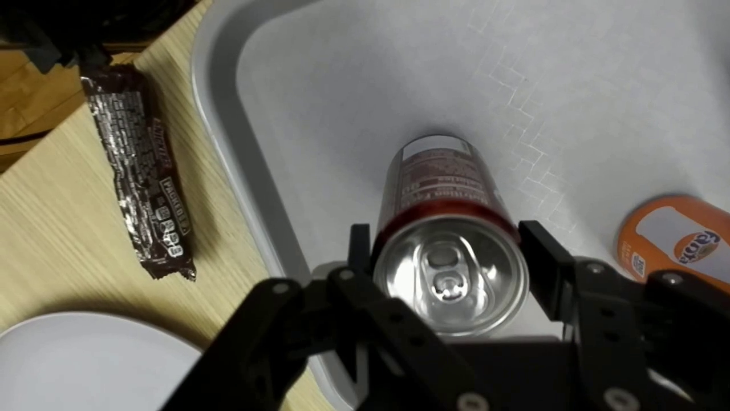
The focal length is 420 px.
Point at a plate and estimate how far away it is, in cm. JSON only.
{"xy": [89, 361], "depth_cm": 32.2}
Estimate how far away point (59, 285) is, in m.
0.308
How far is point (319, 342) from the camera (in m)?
0.117
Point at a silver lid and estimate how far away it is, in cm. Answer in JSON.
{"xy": [449, 266], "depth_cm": 14.6}
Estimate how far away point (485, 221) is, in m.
0.141
